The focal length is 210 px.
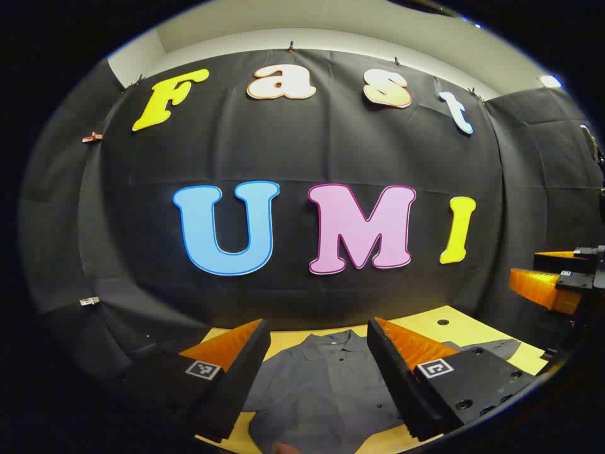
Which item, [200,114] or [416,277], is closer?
[200,114]

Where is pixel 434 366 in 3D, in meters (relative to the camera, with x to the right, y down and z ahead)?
(0.058, 0.072, 0.055)

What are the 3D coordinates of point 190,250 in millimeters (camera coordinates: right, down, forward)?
(-361, 81, 572)

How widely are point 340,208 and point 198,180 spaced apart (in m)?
0.446

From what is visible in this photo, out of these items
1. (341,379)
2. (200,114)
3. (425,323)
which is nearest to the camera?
(341,379)

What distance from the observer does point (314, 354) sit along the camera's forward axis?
55.2 cm

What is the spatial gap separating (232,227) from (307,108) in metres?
0.491

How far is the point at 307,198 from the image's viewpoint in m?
0.588

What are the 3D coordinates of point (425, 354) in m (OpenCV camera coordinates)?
(0.065, 0.078, 0.073)

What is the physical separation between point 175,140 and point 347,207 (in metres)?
0.629

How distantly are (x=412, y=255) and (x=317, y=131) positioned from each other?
567 millimetres

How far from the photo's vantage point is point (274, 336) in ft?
2.206

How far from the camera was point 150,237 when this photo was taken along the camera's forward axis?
558 mm

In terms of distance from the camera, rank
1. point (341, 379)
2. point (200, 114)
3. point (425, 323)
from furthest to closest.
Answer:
point (425, 323), point (200, 114), point (341, 379)

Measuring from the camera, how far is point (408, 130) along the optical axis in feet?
1.837

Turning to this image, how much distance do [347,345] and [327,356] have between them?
0.092 metres

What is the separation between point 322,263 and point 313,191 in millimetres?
251

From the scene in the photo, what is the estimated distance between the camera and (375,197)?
588 millimetres

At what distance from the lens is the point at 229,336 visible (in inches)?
4.42

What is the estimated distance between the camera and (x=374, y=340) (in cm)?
11.8

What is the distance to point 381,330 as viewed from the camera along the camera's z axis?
0.116 metres

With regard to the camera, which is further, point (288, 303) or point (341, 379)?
point (288, 303)

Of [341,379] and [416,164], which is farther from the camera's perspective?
[416,164]
